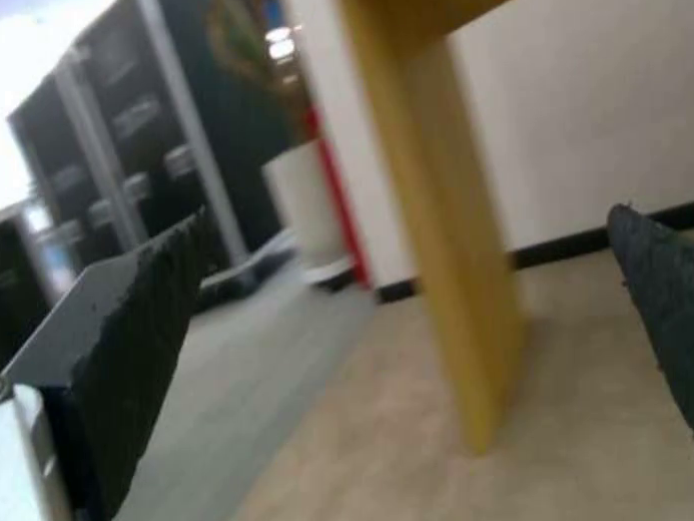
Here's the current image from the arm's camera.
Q: Camera distance of the spot at pixel (253,200)?
(a) 5.62m (b) 2.67m (c) 11.80m
A: b
Q: Which of these is closer to the viewer: the spot at pixel (89,234) or the spot at pixel (16,46)?
(a) the spot at pixel (16,46) (b) the spot at pixel (89,234)
A: b
Q: Give me the depth of the spot at pixel (81,49).
(a) 4.39m (b) 2.61m (c) 1.55m
A: b
Q: Am I right that the spot at pixel (358,403) is closer to the camera than the spot at pixel (171,67), or not?
(a) No (b) Yes
A: b
Q: camera to the spot at pixel (566,354) distance pls
(a) 0.53m (b) 0.99m
A: b
